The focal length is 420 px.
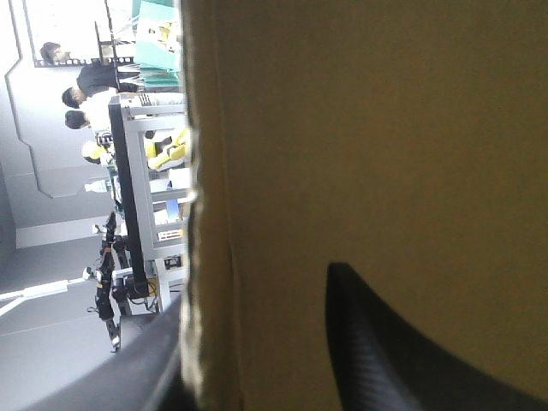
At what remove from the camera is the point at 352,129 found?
0.506 ft

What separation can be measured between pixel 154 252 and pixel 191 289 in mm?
1902

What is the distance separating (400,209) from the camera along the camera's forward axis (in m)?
0.157

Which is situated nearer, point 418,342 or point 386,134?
point 418,342

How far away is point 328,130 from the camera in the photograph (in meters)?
0.152

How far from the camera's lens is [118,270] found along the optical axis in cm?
209.5

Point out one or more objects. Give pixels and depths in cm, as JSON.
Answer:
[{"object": "board", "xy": [385, 128], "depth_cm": 15.7}]

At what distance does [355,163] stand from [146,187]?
183.2cm

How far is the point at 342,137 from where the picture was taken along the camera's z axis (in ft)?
0.503

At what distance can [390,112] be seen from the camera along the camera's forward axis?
0.158 metres

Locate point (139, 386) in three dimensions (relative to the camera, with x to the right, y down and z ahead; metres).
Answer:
(-0.020, 0.030, 0.064)

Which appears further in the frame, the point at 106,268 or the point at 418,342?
the point at 106,268

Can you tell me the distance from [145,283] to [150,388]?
80.83 inches

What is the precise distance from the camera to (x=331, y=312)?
4.26 inches

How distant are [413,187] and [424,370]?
9.8 cm

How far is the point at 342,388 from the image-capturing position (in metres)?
0.100

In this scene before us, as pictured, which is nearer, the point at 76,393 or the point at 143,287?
the point at 76,393

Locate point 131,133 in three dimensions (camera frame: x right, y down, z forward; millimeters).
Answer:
(-586, -217, 1789)
